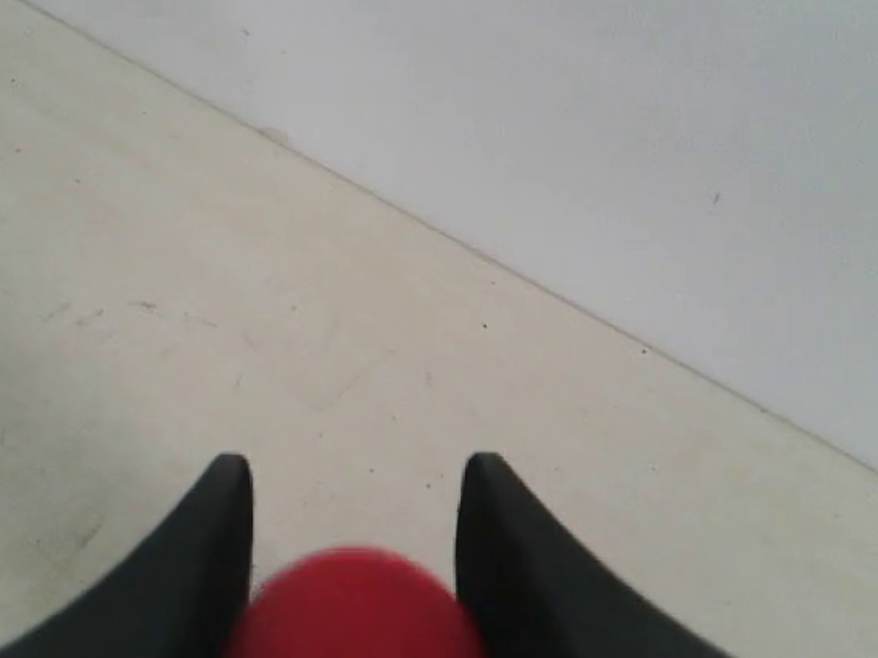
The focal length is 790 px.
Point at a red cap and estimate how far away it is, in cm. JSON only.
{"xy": [354, 636], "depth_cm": 9.1}
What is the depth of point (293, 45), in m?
0.369
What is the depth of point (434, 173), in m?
0.377
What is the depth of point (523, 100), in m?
0.311
